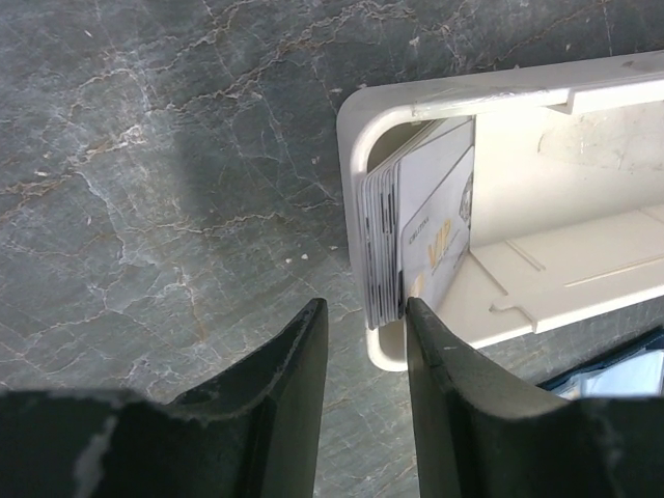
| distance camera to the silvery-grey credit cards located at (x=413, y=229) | 0.145m |
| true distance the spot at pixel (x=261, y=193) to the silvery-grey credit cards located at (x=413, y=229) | 0.071m |
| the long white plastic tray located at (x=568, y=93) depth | 0.130m |
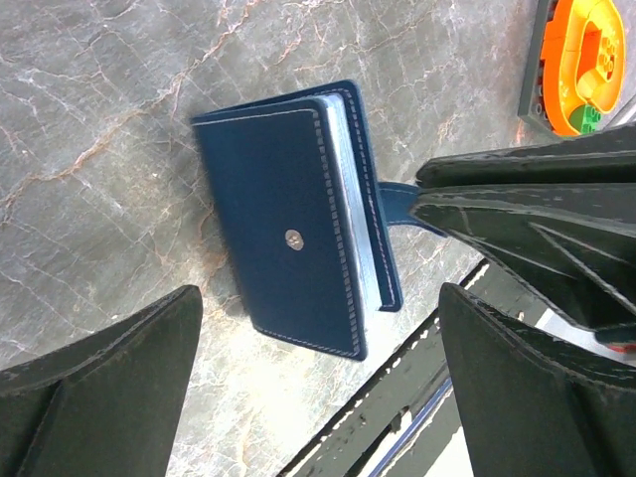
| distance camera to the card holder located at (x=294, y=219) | 0.171m |
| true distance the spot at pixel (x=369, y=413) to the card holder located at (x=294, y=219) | 0.185m |
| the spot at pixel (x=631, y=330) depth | 0.137m |
